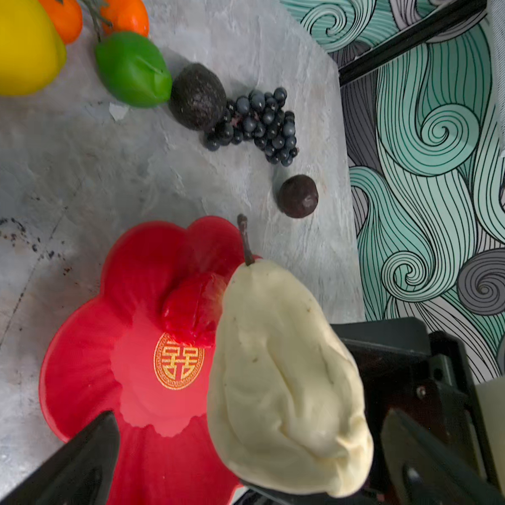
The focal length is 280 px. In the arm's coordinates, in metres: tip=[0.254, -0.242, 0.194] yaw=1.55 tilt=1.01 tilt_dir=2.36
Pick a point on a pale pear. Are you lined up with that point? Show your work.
Pale pear: at (285, 380)
Going straight down, the gripper lands at: (248, 423)
Gap right in the image ≈ 0.006 m
Gap up in the image ≈ 0.014 m
Image right, in the arm's axes = (cos(yaw), sin(yaw)) = (cos(1.55), sin(1.55)) = (0.021, 1.000)
Image up, in the arm's axes = (-sin(yaw), cos(yaw)) = (-1.000, 0.021)
Move = gap right · image right + gap up · image up = 0.006 · (0.021, 1.000) + 0.014 · (-1.000, 0.021) = (-0.014, 0.006) m
Target = tip + move = (0.254, -0.242) + (-0.014, 0.006) = (0.240, -0.236) m
Length of the move = √((-0.014)² + 0.006²) = 0.015 m
Lined up (within 0.02 m)? 0.015 < 0.02, so yes
